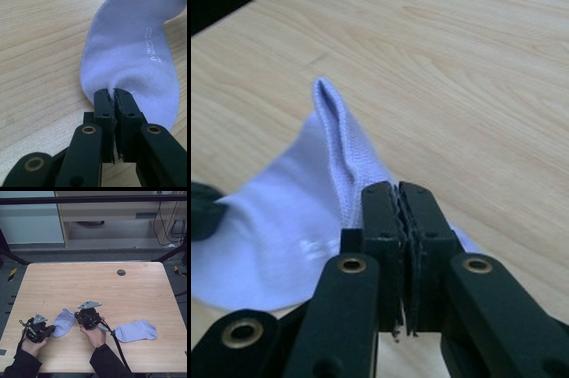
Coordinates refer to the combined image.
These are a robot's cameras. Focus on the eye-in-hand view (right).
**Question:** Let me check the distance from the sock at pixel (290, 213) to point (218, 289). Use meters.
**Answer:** 0.052 meters

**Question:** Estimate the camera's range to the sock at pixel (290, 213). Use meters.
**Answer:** 0.183 meters

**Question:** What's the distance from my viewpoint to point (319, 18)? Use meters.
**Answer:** 0.320 meters

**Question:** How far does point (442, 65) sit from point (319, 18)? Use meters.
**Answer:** 0.140 meters

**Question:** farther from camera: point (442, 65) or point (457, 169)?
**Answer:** Point (442, 65)

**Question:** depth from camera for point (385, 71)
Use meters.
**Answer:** 0.259 meters

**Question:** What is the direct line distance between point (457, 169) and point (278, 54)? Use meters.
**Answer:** 0.194 meters

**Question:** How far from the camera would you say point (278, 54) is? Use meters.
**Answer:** 0.293 meters

